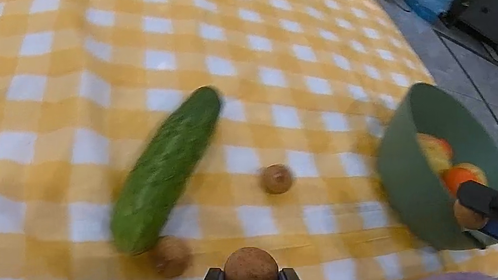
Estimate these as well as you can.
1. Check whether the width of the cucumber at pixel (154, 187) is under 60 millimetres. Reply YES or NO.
YES.
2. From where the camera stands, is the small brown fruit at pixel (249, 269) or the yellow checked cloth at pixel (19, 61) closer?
The small brown fruit.
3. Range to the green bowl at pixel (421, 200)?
320 millimetres.
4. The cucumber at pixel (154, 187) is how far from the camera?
231 millimetres.
